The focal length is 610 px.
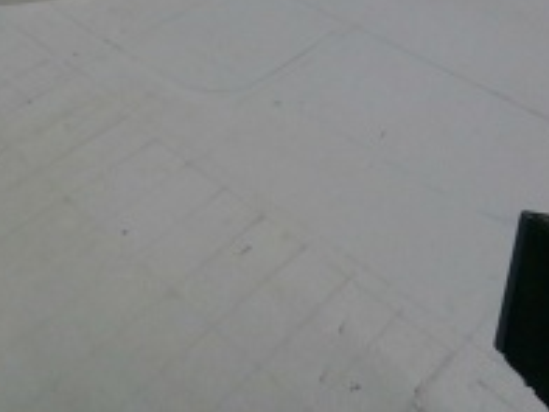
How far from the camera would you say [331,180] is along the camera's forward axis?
246mm

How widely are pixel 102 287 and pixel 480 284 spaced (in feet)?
0.42

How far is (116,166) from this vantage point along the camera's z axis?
0.777ft

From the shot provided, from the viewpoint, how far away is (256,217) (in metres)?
0.23

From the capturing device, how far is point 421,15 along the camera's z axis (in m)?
0.34

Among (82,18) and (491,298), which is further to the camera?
(82,18)

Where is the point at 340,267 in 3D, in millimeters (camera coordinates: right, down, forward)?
(21, 21, 219)

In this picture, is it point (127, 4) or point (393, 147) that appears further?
point (127, 4)

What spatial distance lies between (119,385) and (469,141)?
176 mm

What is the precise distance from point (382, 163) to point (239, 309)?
9.2 cm

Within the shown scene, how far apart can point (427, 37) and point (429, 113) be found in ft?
0.20

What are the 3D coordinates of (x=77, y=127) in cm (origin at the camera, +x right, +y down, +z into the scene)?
(-8.4, -3.3, 24.9)

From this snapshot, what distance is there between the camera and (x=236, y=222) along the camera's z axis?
22.6cm

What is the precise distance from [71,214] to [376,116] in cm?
13.8

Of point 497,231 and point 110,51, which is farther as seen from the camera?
point 110,51

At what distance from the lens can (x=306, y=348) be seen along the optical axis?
19.5cm

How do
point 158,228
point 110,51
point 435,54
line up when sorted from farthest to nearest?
point 435,54 → point 110,51 → point 158,228

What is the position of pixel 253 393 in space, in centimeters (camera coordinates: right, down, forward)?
(-0.7, 5.6, 18.3)

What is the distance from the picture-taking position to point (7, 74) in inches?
10.51

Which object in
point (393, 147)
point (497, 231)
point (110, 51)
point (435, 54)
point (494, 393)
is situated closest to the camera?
point (494, 393)

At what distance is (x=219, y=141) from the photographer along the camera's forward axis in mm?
254

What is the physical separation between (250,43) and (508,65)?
0.394ft

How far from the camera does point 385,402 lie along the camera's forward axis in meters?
0.19
